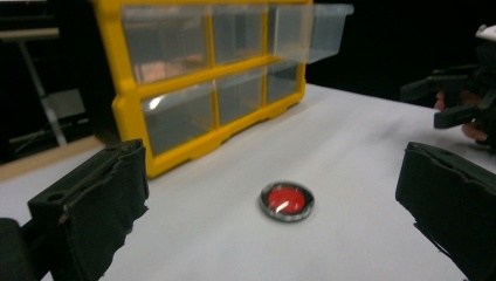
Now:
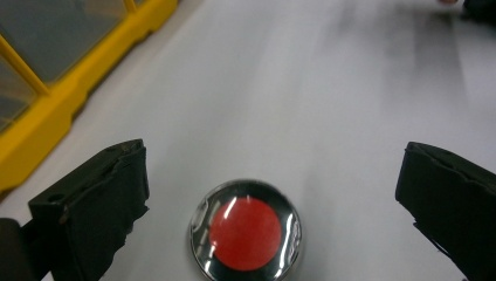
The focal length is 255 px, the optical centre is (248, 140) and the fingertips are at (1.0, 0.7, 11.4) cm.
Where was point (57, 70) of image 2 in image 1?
[226, 121]
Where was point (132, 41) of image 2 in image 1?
[257, 120]
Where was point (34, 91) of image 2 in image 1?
[213, 126]
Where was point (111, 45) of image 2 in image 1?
[248, 118]
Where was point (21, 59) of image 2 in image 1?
[217, 112]
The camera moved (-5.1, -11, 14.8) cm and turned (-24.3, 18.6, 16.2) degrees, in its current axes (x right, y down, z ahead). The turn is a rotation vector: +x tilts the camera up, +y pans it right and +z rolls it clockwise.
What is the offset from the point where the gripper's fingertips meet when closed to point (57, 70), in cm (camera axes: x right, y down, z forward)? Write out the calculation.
Same point in image 1: (226, 121)
Lens distortion: small
Corrected for the turn = (226, 121) rotated by (24.3, -18.6, -16.2) degrees = (104, 17)
Disparity in y = 17 - 70 = -53 px
Pixels from centre = 17 - 140 = -123 px
Depth = (focal length * move down - pixels from centre * move ahead) / disparity = (255 * (-11) - (-123) * 14.8) / (-53) = (-2805 - (-1820.4)) / (-53) = -984.6 / (-53) = 18.6 cm
Right of the camera = (x - centre x) * depth / focal length = (57 - 248) * 18.6 / 255 = -13.9 cm
Down from the camera = (y - centre y) * depth / focal length = (70 - 140) * 18.6 / 255 = -5.1 cm
Offset = (right, down, depth) - fingertips = (-13.9, -5.1, 18.6) - (1.0, 0.7, 11.4) = (-14.9, -5.8, 7.2) cm
If I closed now, would that point be between the fingertips? no
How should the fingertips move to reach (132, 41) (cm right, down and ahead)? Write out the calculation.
Same point in image 1: (257, 120)
Lens distortion: small
Corrected for the turn = (257, 120) rotated by (24.3, -18.6, -16.2) degrees = (142, 7)
Disparity in y = 7 - 41 = -34 px
Pixels from centre = 7 - 140 = -133 px
Depth = (focal length * move down - pixels from centre * move ahead) / disparity = (255 * (-11) - (-133) * 14.8) / (-34) = (-2805 - (-1968.4)) / (-34) = -836.6 / (-34) = 24.6 cm
Right of the camera = (x - centre x) * depth / focal length = (132 - 248) * 24.6 / 255 = -11.2 cm
Down from the camera = (y - centre y) * depth / focal length = (41 - 140) * 24.6 / 255 = -9.6 cm
Offset = (right, down, depth) - fingertips = (-11.2, -9.6, 24.6) - (1.0, 0.7, 11.4) = (-12.2, -10.3, 13.2) cm
If I closed now, would that point be between the fingertips? no
